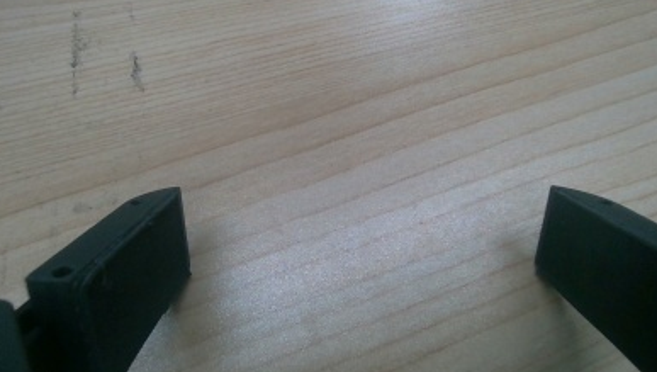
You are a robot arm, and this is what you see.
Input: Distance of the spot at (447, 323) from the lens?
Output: About 94 millimeters
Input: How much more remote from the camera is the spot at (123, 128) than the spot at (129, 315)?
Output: About 52 millimeters
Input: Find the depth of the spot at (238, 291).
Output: About 97 millimeters
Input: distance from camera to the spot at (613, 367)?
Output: About 91 millimeters
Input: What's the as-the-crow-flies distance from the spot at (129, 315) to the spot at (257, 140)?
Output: About 64 millimeters
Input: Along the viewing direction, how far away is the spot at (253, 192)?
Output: About 108 millimeters
